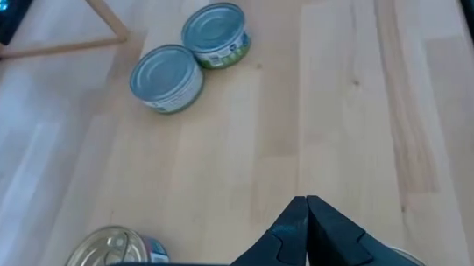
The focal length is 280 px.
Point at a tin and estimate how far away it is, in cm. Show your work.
Position in the image: (215, 38)
Opposite edges: (183, 43), (244, 30)
Apparent size = sqrt((244 - 183)**2 + (43 - 30)**2) = 62 px
Real size ~ 8.0 cm
Depth = focal length * real size / apparent size = 280 * 8.0 / 62 = 36.1 cm
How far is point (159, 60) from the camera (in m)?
0.352
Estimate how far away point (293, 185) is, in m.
0.281
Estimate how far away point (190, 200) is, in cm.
29.8
